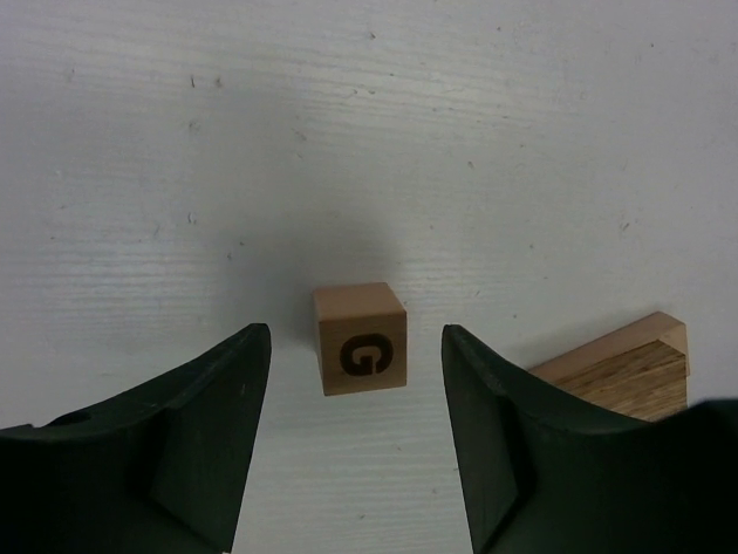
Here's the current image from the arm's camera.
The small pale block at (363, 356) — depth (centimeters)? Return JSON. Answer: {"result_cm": 15.6}
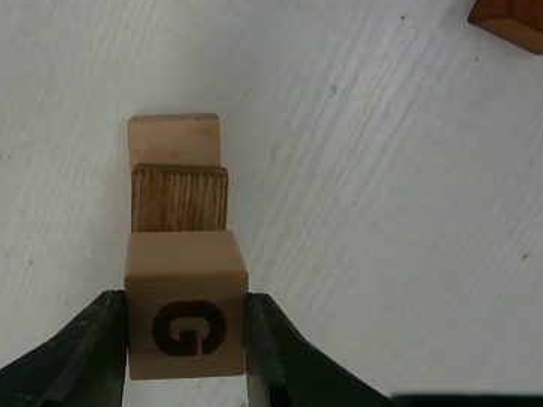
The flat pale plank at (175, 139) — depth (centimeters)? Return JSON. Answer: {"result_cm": 18.2}
